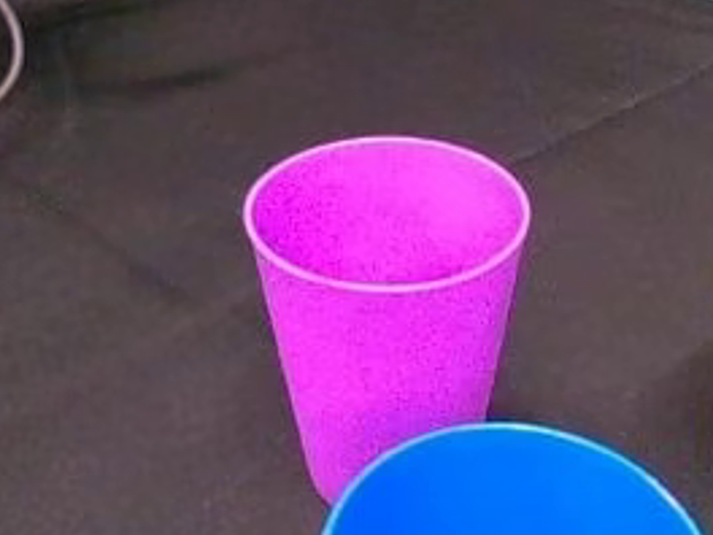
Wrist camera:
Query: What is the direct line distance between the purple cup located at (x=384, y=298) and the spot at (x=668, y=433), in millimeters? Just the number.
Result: 120
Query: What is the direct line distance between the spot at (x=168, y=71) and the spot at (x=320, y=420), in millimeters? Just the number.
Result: 274
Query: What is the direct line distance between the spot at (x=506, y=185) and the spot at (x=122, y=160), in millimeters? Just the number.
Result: 216
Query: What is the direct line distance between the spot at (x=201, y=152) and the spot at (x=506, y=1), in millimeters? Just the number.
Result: 206
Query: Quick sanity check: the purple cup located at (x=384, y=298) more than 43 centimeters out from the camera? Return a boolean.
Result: false
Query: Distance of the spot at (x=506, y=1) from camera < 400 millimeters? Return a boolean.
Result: false
